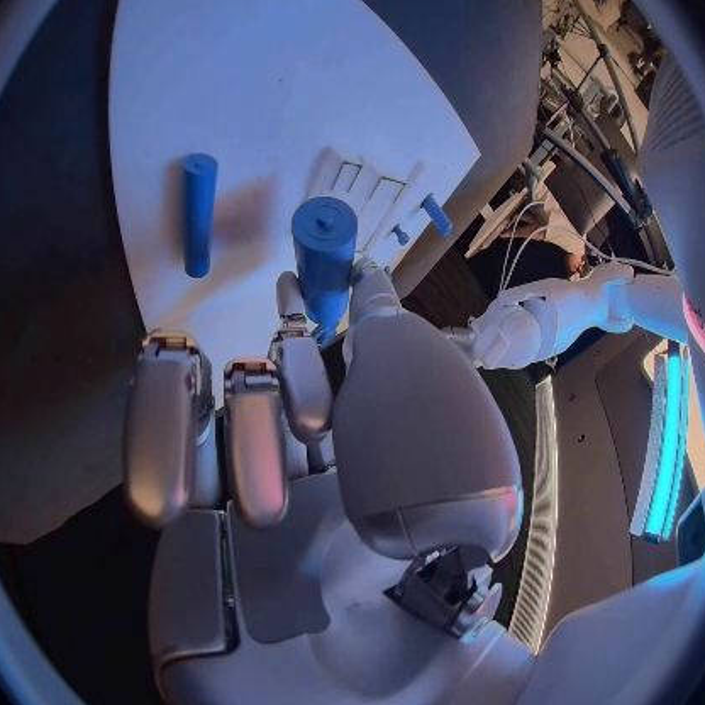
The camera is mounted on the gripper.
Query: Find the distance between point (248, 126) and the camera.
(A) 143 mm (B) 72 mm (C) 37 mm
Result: (B) 72 mm
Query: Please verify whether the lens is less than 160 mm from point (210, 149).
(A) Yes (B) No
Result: (A) Yes
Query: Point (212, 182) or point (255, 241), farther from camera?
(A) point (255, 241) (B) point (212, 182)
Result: (A) point (255, 241)
